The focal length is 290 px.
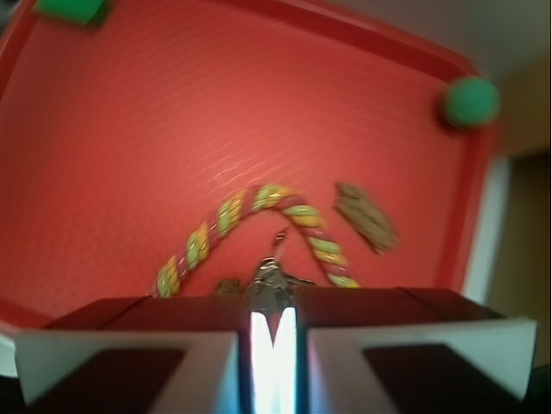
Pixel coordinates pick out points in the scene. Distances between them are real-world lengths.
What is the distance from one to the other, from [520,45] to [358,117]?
139 millimetres

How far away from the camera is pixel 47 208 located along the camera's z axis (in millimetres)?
201

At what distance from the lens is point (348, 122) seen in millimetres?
223

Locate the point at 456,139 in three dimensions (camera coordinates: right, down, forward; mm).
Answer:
(166, -61, 233)

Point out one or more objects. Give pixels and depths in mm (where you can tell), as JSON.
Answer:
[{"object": "keys", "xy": [273, 278], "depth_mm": 207}, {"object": "rock", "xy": [226, 287]}]

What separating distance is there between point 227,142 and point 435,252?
0.190 meters

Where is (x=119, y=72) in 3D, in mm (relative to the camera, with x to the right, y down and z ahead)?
(-108, -104, 206)

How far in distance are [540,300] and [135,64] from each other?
35.2cm

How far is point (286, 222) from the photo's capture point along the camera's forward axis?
216 mm

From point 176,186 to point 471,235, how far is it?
9.21 inches

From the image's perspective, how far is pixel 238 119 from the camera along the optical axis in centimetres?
21.4

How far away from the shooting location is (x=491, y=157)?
0.733ft

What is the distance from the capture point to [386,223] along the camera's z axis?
210 millimetres

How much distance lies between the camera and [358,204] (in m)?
0.208

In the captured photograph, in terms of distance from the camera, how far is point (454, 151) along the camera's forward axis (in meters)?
0.232
